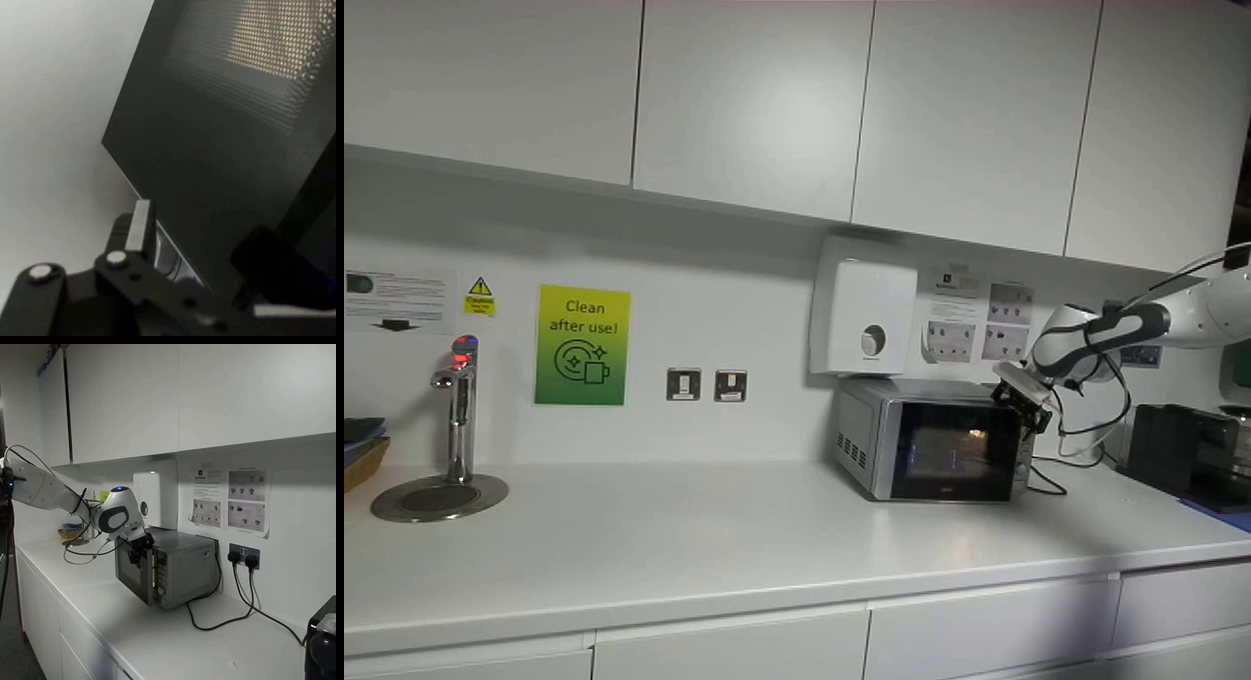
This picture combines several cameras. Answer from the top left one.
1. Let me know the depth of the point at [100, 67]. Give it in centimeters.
30.5 cm
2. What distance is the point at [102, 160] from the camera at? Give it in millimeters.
331 mm
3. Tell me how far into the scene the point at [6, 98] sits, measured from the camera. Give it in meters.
0.291 m
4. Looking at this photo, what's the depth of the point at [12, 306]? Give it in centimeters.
9.8 cm
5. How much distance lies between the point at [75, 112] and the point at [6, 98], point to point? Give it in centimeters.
4.7 cm
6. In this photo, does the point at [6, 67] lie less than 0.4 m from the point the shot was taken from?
yes
